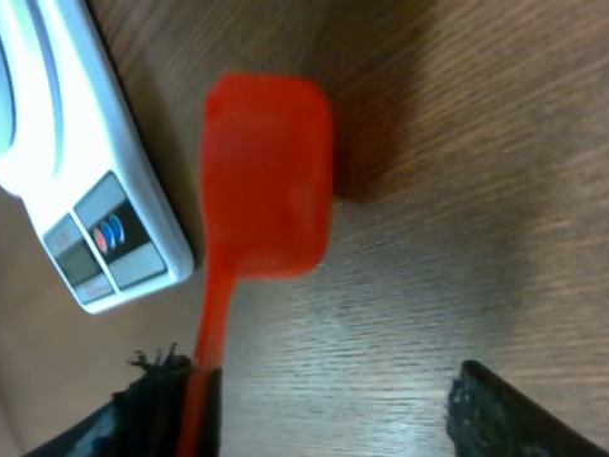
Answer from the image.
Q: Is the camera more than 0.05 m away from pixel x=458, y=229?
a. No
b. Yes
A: b
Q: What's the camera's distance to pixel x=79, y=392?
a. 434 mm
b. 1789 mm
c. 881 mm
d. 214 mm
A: a
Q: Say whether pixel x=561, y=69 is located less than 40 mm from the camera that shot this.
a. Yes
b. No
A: b
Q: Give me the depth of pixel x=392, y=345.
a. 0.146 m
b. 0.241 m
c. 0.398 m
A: a
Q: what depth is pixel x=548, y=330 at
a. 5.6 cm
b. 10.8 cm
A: b
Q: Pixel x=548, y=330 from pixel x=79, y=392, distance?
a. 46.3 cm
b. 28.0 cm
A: a
